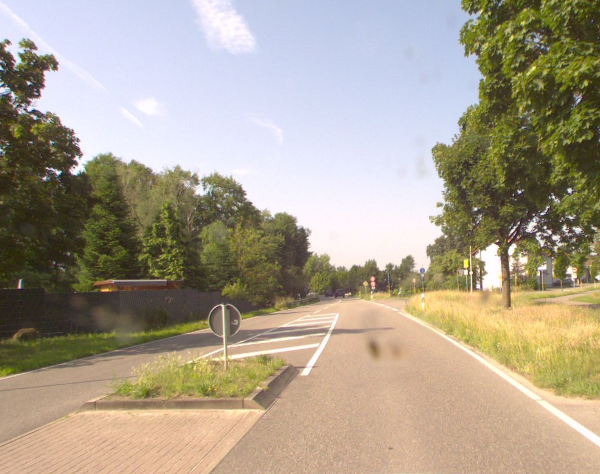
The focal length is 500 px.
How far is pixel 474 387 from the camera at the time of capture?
645 centimetres

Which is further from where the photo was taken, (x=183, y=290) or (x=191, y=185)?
(x=191, y=185)

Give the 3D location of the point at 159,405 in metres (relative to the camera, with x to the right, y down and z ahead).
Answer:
(-1.70, 2.10, 6.48)

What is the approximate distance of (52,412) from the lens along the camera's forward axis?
6.47 metres

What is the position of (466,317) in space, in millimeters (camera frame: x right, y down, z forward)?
(4864, 2281, 13678)

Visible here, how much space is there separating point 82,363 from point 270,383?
5979 millimetres

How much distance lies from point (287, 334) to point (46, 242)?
795 centimetres

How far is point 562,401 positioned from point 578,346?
10.7ft

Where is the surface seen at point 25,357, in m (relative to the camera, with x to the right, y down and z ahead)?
(-5.95, 2.71, 12.16)

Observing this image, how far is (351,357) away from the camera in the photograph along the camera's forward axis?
32.1ft

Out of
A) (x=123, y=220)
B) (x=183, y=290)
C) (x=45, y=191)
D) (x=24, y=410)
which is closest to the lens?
(x=24, y=410)

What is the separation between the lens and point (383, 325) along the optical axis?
17.1 metres

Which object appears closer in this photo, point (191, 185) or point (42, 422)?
point (42, 422)

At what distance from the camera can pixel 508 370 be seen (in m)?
7.58

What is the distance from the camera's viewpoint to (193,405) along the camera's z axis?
6335 millimetres

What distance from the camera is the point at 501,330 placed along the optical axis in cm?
1073

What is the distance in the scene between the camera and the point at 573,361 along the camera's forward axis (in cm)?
721

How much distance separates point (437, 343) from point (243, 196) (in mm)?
60255

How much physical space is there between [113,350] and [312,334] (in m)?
5.15

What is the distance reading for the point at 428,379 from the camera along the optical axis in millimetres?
7187

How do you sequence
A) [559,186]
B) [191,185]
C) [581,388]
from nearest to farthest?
[581,388] < [559,186] < [191,185]

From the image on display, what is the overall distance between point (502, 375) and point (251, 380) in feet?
12.5

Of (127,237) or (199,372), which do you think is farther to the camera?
(127,237)
